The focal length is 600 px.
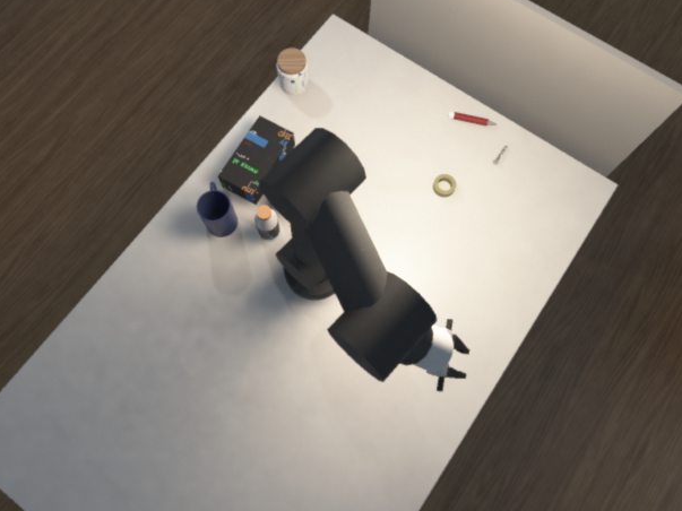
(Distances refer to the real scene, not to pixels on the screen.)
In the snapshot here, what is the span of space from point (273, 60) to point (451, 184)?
57.94 inches

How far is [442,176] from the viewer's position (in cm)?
137.6

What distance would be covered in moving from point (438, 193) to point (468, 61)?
1.767ft

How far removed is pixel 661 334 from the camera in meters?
2.23

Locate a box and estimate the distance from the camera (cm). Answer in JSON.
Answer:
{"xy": [256, 158], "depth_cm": 133.5}

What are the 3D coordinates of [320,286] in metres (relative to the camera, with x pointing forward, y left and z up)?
(1.279, 0.043, -0.067)

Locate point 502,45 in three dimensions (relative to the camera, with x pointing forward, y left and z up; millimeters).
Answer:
(1555, -426, 552)

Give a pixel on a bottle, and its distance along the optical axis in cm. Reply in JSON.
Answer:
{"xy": [267, 224], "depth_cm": 125.1}

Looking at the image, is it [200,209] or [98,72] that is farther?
[98,72]

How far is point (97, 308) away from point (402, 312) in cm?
79.1

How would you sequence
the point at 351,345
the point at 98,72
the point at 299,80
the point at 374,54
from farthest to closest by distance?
1. the point at 98,72
2. the point at 374,54
3. the point at 299,80
4. the point at 351,345

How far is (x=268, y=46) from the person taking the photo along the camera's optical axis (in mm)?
2577

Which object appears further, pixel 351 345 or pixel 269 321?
pixel 269 321

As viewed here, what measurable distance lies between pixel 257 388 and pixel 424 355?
51.2cm

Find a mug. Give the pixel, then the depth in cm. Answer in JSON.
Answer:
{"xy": [216, 209], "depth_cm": 136.0}

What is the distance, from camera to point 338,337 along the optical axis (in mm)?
802

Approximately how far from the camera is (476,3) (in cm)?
148.8

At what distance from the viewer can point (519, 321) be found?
4.258ft

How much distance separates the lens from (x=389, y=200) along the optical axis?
4.518 ft

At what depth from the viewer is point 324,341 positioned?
4.196 ft
